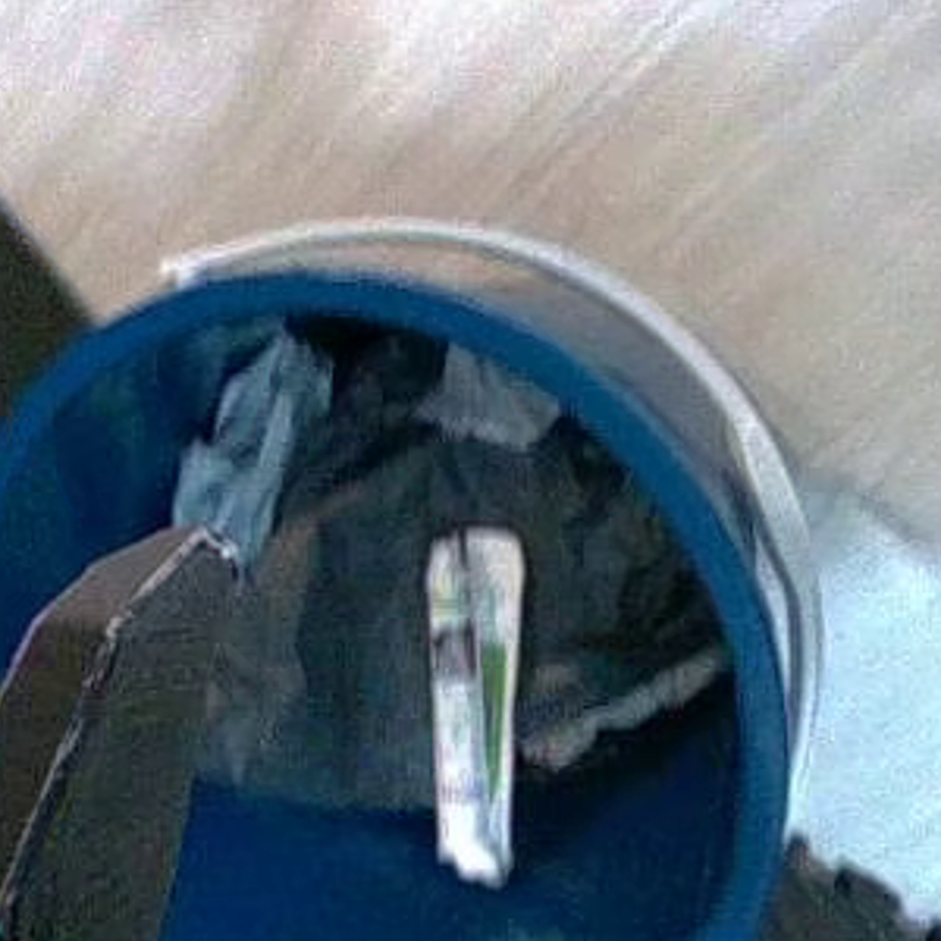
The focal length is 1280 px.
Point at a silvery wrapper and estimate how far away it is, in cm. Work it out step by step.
Position in the image: (472, 697)
Edge pixels: (460, 875), (479, 524)
Size in the image = sqrt((479 - 460)^2 + (875 - 524)^2) = 352 px
Physical size ≈ 14.8 cm
Depth = focal length * physical size / size in the image = 1280 * 14.8 / 352 = 53.8 cm
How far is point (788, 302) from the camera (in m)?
0.623
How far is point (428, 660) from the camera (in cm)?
56.9
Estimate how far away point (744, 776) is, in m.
0.391
